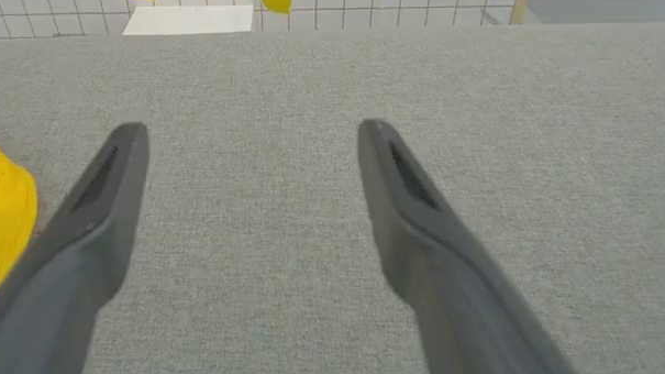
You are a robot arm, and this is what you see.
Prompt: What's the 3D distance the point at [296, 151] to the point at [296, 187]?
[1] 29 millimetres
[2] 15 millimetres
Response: 1

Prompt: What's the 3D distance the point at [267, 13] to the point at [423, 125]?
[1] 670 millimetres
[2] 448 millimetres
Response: 1

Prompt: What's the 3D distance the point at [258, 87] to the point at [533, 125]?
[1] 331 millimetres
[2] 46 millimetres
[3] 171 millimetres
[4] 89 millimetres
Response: 3

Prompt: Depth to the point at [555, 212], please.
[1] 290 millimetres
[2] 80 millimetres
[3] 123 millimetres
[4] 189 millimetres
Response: 1

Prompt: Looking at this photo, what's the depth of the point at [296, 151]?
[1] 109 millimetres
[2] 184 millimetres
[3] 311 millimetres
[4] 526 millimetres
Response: 3

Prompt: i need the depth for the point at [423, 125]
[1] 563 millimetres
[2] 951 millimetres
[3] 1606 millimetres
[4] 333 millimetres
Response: 4

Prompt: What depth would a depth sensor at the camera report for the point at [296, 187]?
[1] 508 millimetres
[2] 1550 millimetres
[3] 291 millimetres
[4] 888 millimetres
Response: 3

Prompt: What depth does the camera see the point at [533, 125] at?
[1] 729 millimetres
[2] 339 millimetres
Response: 2

